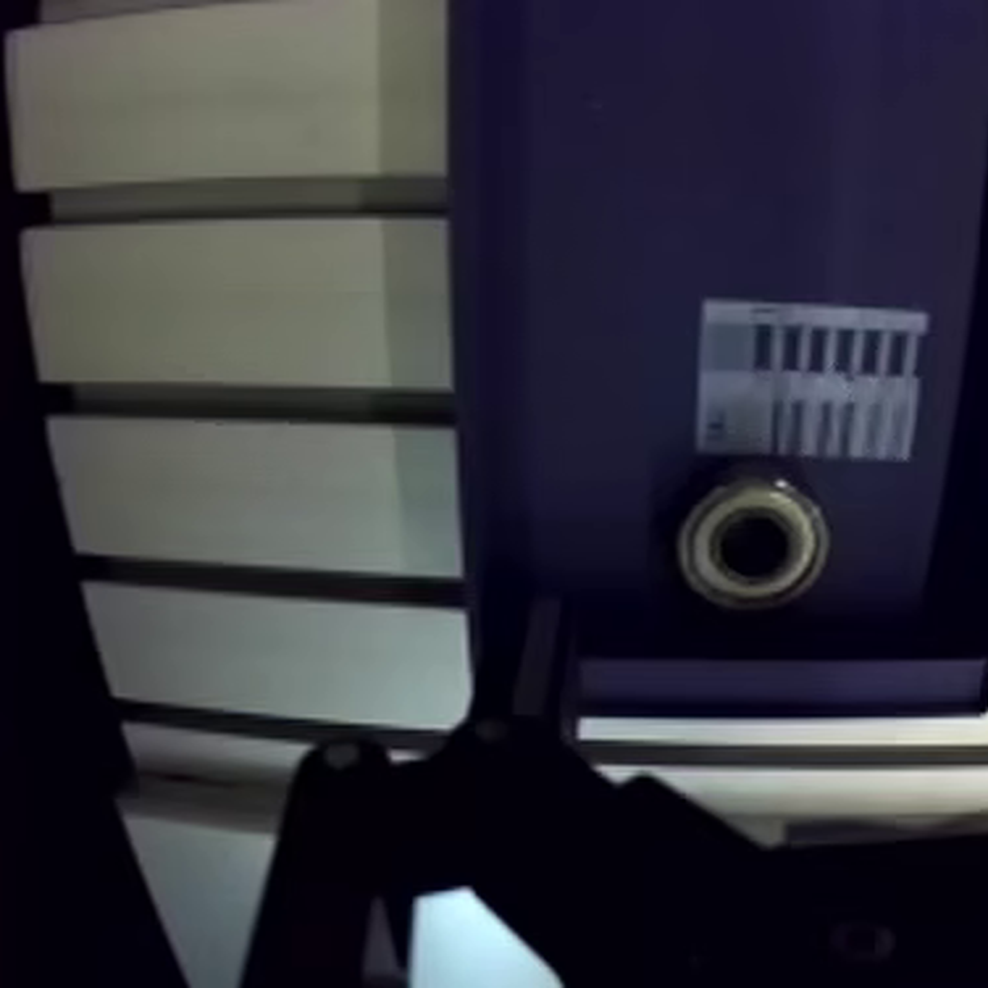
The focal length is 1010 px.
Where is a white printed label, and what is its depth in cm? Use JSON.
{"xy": [815, 371], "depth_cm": 22.0}
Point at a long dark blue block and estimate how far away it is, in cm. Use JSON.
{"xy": [750, 208], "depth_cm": 20.4}
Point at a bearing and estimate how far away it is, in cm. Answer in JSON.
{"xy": [755, 534], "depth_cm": 23.2}
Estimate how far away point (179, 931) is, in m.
0.30
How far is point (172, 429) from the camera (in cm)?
23.2
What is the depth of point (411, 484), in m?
0.24
